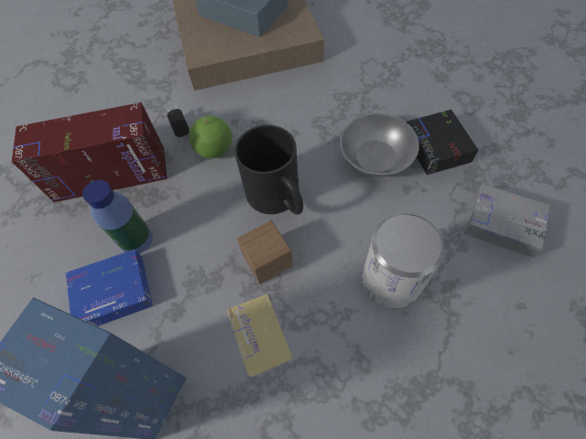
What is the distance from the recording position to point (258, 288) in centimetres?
53.2

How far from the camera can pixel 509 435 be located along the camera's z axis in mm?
440

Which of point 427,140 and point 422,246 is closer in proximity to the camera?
point 422,246

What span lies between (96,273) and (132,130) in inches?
7.33

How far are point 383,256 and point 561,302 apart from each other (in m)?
0.25

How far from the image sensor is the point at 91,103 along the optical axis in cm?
70.3

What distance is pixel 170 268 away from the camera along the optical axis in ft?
1.81

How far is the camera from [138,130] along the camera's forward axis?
1.768 ft

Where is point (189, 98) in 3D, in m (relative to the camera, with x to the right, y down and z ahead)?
(-0.171, -0.201, 0.699)

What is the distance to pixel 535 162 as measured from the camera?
1.990ft

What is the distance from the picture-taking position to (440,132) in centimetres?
60.3

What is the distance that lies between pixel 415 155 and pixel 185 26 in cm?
44.8

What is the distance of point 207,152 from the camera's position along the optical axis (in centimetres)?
60.1

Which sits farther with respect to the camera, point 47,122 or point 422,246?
point 47,122

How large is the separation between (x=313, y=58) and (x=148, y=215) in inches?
14.92

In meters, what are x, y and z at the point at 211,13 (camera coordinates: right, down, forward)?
(-0.138, -0.349, 0.712)

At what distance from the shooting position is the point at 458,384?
467 mm

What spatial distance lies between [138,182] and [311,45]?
0.35 m

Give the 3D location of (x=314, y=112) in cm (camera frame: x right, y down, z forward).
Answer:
(3.4, -17.0, 67.1)

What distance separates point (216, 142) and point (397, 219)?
286mm
